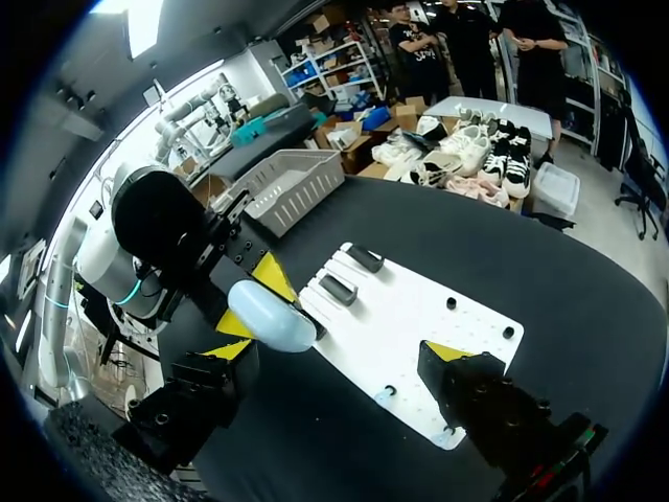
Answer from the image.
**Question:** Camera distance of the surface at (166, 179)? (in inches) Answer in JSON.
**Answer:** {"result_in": 5}

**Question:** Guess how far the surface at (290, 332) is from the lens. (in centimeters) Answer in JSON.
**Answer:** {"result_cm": 11}

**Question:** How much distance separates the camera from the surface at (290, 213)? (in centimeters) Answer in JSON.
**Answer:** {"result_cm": 46}

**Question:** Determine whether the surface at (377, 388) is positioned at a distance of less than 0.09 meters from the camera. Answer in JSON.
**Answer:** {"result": false}

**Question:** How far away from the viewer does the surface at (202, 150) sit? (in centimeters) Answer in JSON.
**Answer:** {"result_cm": 227}

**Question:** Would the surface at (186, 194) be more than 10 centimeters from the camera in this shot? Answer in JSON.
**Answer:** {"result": true}

